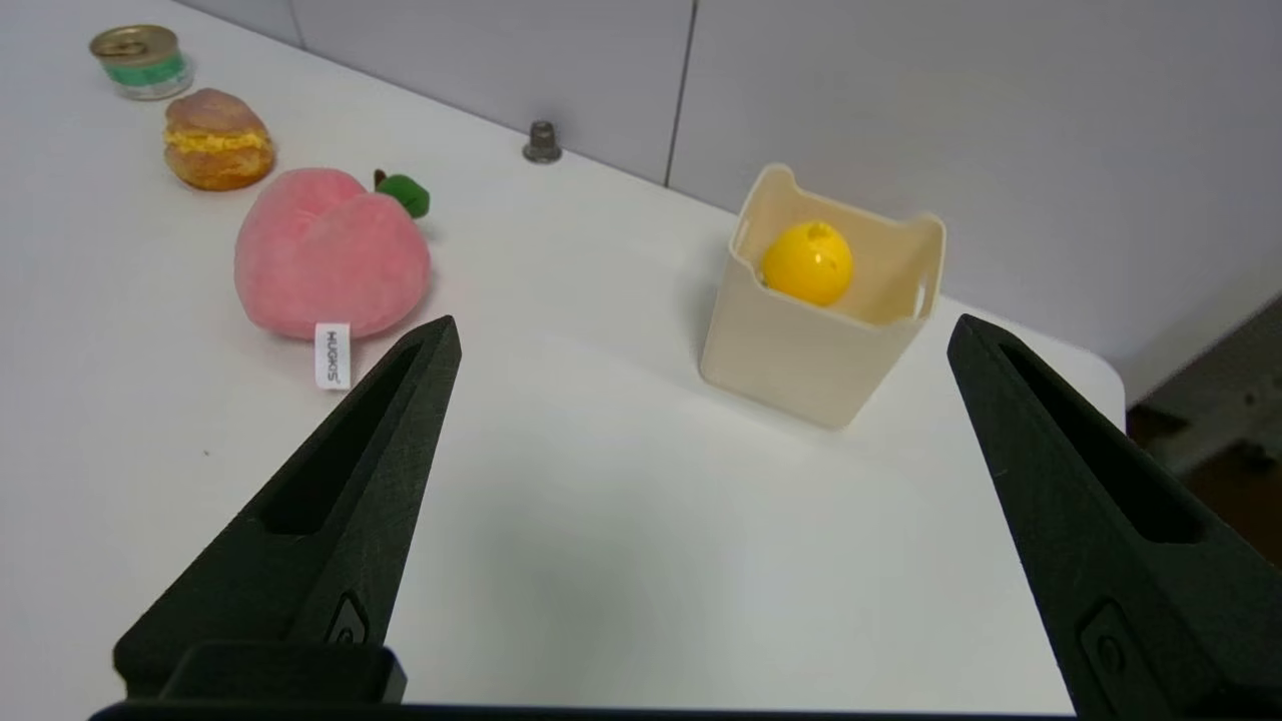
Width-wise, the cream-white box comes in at 11.3 centimetres.
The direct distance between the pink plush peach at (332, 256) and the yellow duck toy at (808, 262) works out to 29.0 centimetres.
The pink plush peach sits 39.5 centimetres from the camera.
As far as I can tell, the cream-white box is 40.9 centimetres from the camera.
